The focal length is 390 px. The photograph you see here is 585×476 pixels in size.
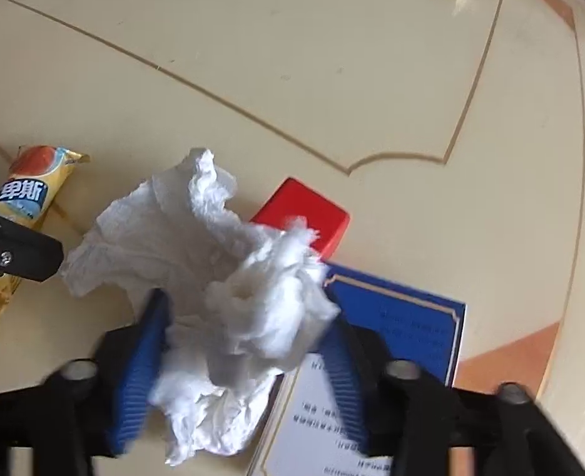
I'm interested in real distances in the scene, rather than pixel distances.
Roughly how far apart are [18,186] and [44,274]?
0.041m

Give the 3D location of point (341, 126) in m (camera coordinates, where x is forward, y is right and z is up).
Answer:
(0.198, 0.027, 0.058)

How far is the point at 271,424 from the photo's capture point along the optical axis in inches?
4.56

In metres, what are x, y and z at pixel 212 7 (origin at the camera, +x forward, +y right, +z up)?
(0.236, -0.054, 0.164)

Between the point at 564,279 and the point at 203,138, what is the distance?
212mm

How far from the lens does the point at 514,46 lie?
0.875 ft

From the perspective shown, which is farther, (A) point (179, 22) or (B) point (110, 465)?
(A) point (179, 22)

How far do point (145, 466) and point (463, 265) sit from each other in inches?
6.40

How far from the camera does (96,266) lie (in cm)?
13.0

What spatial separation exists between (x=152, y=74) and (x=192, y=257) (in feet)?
0.444

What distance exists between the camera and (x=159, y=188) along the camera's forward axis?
134 mm

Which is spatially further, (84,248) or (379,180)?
(379,180)

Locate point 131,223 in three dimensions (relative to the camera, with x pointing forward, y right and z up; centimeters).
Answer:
(13.4, -5.9, 0.5)

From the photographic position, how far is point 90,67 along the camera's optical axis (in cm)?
20.0

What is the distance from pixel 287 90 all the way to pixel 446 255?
12.3 cm

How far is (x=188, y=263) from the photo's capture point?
0.419 feet

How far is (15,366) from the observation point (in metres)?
0.127

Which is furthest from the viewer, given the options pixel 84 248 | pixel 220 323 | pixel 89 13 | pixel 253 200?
pixel 89 13

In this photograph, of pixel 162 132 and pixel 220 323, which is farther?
pixel 162 132

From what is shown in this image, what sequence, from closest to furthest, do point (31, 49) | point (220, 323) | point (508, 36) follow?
point (220, 323)
point (31, 49)
point (508, 36)

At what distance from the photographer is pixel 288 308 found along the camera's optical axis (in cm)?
10.0

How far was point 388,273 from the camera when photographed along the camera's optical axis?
167 millimetres

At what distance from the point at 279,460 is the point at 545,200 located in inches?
7.92
